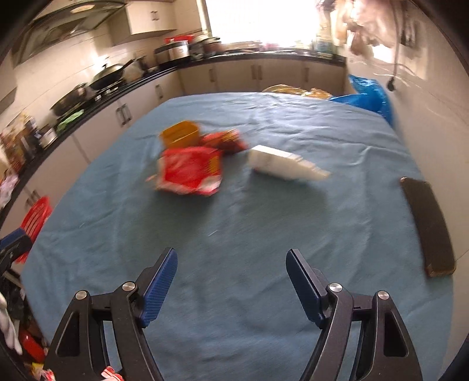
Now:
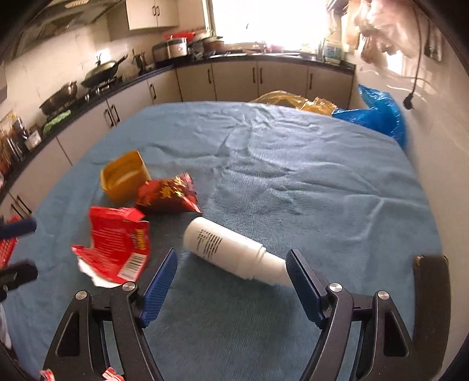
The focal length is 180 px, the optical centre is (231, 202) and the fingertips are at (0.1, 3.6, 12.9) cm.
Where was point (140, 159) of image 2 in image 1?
[193, 126]
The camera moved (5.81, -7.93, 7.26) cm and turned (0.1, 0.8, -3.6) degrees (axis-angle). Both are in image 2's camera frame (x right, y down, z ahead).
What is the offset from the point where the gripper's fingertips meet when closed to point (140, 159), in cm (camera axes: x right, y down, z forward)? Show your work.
In image 1: (193, 126)
Lens distortion: too large to triangulate
Estimated depth ≈ 21.6 cm
Right of the camera ≈ -12.3 cm
Down from the camera ≈ -5.8 cm
Offset = (right, down, depth) - fingertips = (-12.3, -5.8, 21.6) - (0.1, 3.6, 12.9) = (-12.4, -9.4, 8.7) cm
Between the fingers? no
